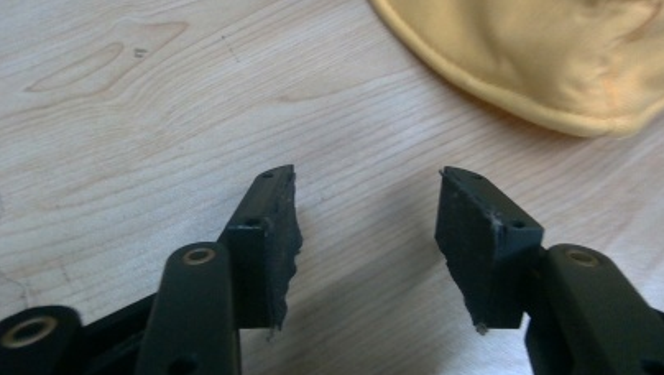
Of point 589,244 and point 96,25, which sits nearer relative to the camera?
point 589,244

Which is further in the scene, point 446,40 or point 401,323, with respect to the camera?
point 446,40

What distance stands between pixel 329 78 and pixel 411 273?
7.6 cm

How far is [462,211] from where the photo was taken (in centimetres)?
8.1

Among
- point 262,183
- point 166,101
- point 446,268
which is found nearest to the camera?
point 262,183

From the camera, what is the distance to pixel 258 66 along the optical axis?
13.4 centimetres

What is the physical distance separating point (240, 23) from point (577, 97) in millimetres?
121

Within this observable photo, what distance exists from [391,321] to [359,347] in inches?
0.47

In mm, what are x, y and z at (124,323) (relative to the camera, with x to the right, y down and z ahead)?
(-38, 25, 65)

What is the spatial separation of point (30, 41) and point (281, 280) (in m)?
0.142

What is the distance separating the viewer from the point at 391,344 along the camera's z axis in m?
0.101

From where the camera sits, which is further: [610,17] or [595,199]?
[595,199]

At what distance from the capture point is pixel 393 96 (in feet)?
0.426

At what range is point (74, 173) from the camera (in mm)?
119

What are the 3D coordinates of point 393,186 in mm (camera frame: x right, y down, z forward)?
(20, 0, 118)

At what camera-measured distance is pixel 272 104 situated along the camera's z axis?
12.9 centimetres

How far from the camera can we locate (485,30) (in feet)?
0.370

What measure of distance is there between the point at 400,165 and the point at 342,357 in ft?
0.204

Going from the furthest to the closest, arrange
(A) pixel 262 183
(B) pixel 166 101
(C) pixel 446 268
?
(B) pixel 166 101
(C) pixel 446 268
(A) pixel 262 183

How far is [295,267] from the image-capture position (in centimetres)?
10.6

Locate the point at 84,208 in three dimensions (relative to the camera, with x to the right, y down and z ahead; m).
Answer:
(-0.080, 0.007, 0.115)

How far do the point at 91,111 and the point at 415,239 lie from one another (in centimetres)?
12.1

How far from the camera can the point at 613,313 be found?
0.177ft
